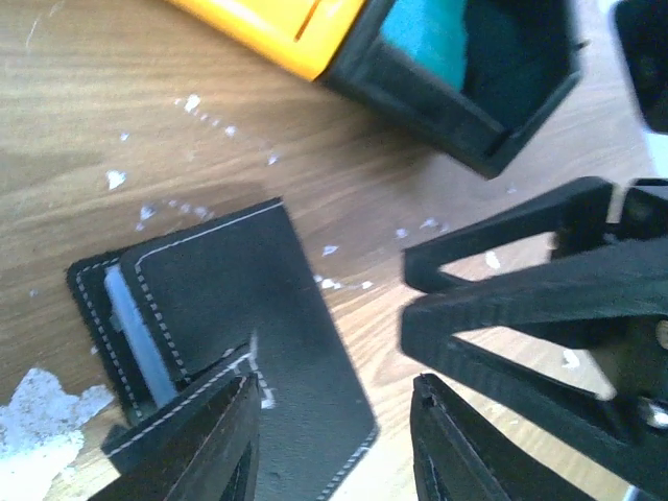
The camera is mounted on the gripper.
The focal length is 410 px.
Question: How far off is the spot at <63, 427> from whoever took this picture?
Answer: 12.4 centimeters.

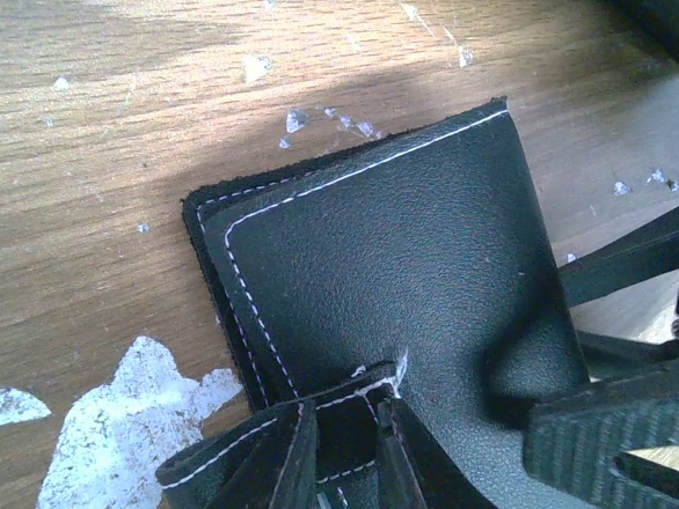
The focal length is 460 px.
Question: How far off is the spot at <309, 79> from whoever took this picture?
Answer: 11.4 centimeters.

